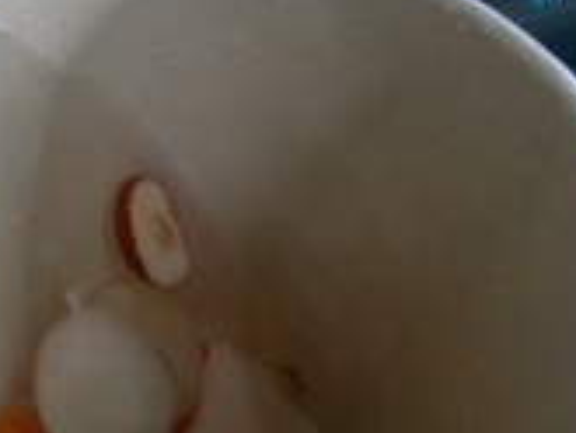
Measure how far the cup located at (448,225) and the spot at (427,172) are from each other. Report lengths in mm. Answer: It's about 7 mm.
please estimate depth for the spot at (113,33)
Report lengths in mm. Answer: I'd estimate 92 mm.
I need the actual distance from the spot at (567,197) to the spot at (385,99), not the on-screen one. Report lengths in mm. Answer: I'd say 25 mm.
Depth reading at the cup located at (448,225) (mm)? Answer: The depth is 100 mm.
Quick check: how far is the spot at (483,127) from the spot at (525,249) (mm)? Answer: Close to 15 mm.
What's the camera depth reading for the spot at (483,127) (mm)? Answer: Looks like 94 mm.
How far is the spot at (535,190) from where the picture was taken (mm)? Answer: 90 mm or so.
